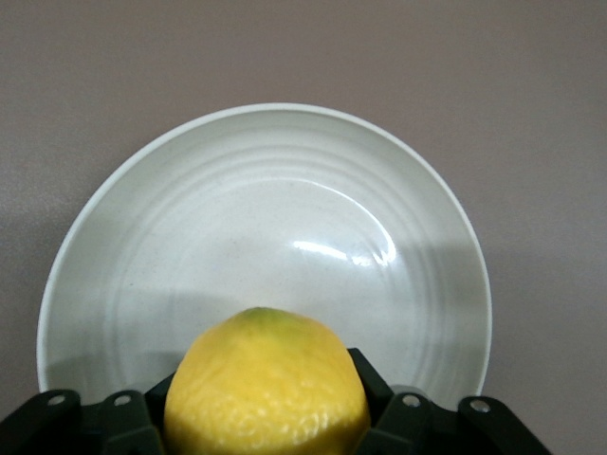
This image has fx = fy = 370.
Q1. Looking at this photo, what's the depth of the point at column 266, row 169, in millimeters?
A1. 171

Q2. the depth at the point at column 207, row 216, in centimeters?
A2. 16.6

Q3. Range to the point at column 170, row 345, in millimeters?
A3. 159

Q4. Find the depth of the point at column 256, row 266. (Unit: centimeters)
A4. 17.2

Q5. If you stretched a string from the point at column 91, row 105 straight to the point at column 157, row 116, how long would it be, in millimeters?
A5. 28

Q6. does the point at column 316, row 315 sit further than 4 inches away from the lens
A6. Yes.

